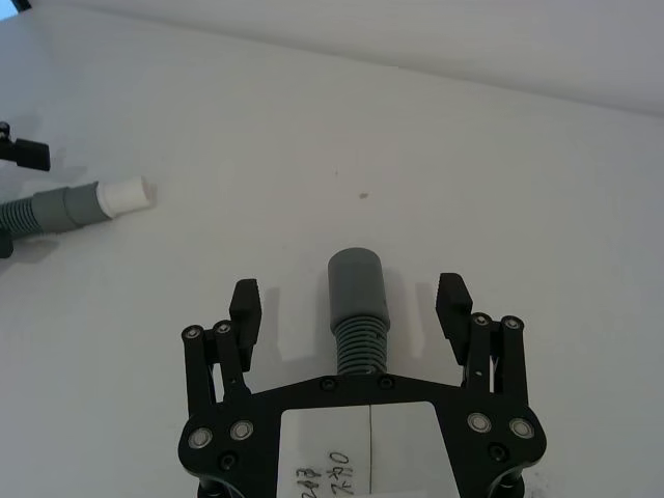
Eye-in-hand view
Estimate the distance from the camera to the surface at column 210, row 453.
Estimated at 4.0 inches.

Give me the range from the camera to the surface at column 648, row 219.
Its depth is about 9.2 inches.

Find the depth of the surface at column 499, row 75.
Roughly 13.6 inches.

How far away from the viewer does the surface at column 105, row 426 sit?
I'd estimate 7.5 inches.

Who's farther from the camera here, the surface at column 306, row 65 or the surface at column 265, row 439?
The surface at column 306, row 65 sits farther back.

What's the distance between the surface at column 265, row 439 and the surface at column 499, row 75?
I get 13.8 inches.

